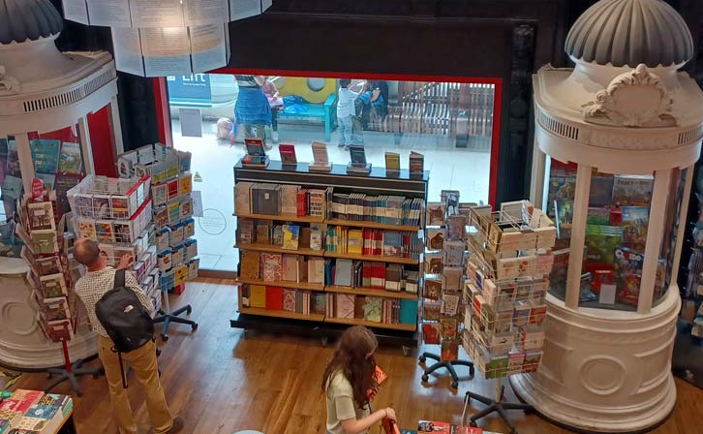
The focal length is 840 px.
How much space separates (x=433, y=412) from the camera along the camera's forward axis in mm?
6582

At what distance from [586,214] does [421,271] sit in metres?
1.60

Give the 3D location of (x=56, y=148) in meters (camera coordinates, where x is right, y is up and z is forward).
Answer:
(-2.54, 0.59, 7.22)

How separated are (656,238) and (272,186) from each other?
3091mm

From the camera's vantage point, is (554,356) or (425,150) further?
(425,150)

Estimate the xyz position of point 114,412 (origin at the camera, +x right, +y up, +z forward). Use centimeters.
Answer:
(-175, -144, 619)

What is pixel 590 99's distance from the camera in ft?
19.0

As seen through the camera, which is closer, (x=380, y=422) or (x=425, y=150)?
(x=380, y=422)

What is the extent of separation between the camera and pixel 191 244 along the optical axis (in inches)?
304

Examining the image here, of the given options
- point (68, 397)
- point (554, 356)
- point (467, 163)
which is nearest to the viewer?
point (68, 397)

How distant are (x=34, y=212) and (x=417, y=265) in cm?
309

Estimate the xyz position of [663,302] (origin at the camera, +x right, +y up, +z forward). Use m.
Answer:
(2.38, -0.65, 6.41)

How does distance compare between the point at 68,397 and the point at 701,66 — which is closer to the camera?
the point at 68,397

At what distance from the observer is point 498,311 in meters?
6.00

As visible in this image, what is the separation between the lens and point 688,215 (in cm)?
694

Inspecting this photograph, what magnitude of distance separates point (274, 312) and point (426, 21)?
9.35ft

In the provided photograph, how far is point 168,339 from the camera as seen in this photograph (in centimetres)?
755

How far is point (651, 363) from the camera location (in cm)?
636

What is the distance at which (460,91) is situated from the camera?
7.27 meters

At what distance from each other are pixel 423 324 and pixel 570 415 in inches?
53.1

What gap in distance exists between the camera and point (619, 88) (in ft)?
17.9

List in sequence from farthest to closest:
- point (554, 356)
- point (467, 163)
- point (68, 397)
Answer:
point (467, 163)
point (554, 356)
point (68, 397)

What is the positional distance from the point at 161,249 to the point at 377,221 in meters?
1.95
